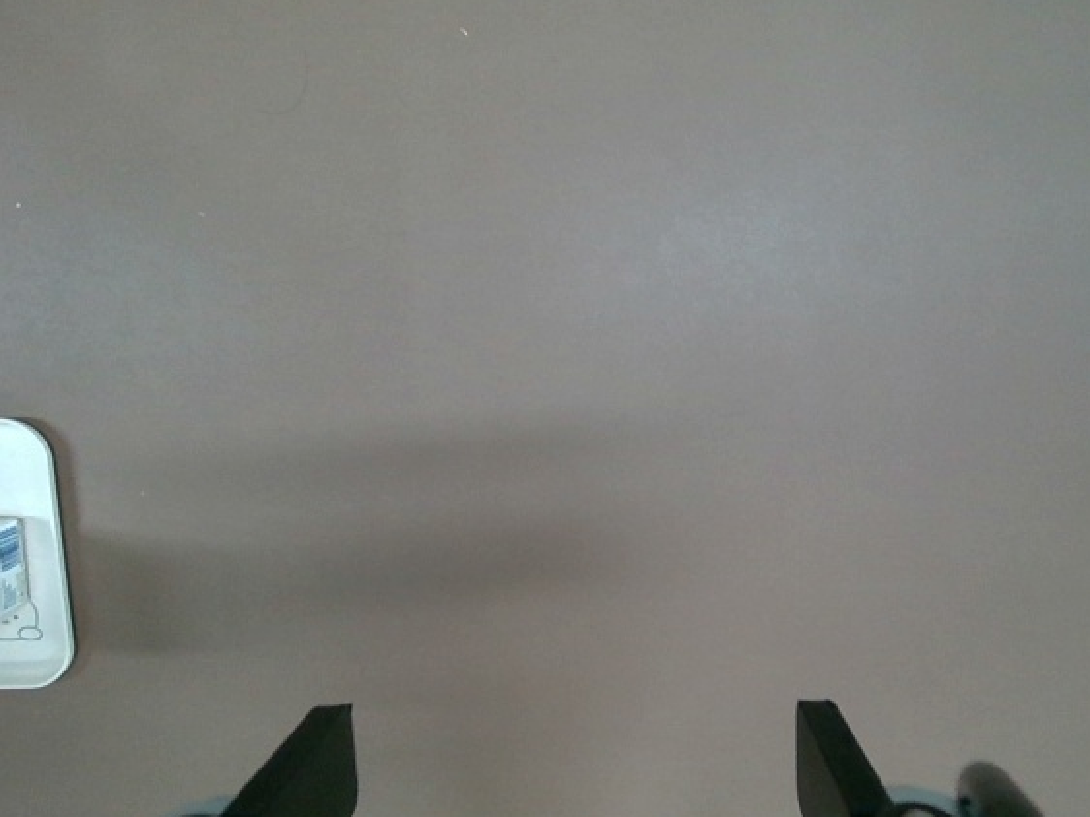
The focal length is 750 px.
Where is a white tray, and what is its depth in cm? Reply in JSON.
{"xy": [35, 633], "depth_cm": 60.1}
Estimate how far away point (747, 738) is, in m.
0.63
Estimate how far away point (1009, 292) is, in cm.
57.4
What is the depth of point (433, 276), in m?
0.57
